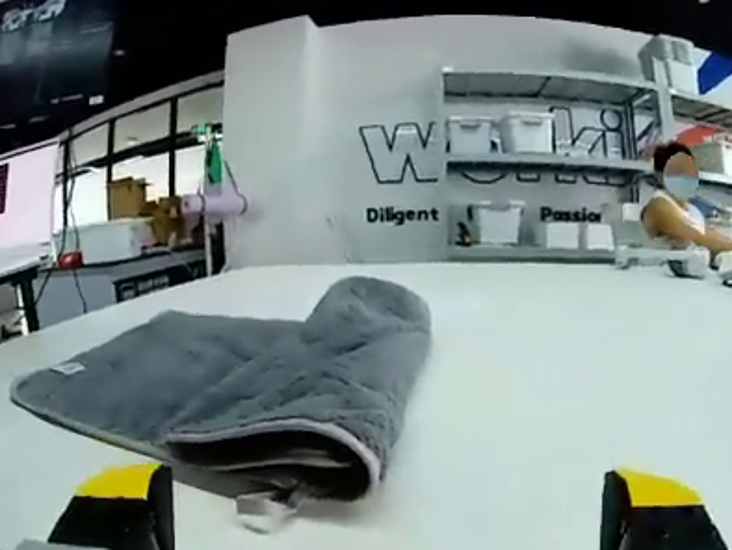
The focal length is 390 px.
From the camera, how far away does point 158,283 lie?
2307 mm

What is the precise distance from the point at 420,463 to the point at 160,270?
99.17 inches

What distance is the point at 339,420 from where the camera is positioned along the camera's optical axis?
7.19 inches

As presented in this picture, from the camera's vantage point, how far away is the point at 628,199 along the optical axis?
7.999 feet

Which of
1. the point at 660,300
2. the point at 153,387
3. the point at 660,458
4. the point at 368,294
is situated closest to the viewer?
the point at 660,458

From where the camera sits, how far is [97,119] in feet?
12.425

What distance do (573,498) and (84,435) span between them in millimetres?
339

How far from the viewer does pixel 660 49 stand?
1763 millimetres

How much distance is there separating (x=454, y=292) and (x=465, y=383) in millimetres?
420

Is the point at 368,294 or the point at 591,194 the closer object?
the point at 368,294

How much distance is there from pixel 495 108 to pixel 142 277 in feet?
8.601

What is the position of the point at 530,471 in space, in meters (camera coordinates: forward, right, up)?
(0.196, 0.096, -0.116)

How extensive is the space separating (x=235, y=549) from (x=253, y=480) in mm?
53

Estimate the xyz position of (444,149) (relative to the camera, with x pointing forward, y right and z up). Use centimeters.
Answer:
(211.2, 43.9, 71.2)

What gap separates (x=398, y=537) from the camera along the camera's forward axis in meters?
0.155

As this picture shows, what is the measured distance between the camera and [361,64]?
8.884 feet

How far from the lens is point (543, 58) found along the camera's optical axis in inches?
95.44

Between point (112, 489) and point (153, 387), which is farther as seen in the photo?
point (153, 387)

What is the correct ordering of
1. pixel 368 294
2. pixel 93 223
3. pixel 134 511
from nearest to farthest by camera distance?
pixel 134 511 < pixel 368 294 < pixel 93 223

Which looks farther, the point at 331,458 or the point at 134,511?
the point at 331,458

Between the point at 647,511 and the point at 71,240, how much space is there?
2.811 meters

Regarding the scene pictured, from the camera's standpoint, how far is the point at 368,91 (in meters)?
2.729

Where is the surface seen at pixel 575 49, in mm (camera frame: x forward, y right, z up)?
(2352, 1576, 1772)
